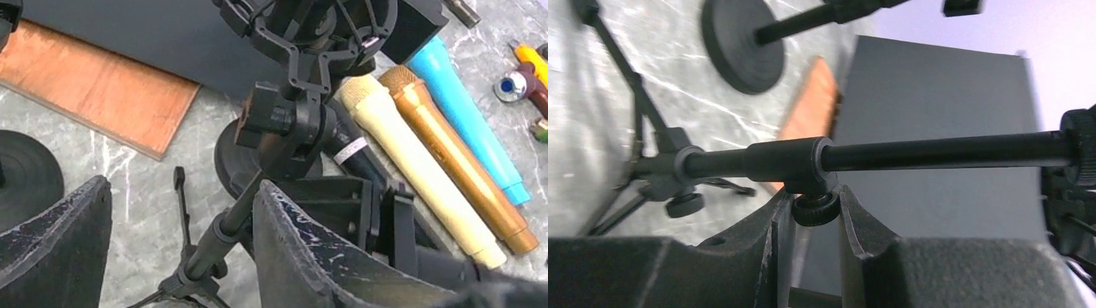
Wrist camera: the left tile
[request] Would the tool's pointing direction hit within 30 mm of the tripod stand at (289, 98)? Yes or no?
[reply] no
[request] Would the tool's pointing direction hit within 30 mm of the shock mount at (292, 34)? Yes or no?
[reply] no
[request] Lateral shift needed to align the end effector with the wooden board at (91, 86)?
[reply] 105 mm left
[request] How far ahead, along the approach direction, is the wooden board at (91, 86) from the gripper fingers?
[reply] 254 mm
[request] Tell me the along-axis distance from the gripper's tips to the shock mount at (292, 34).
[reply] 95 mm
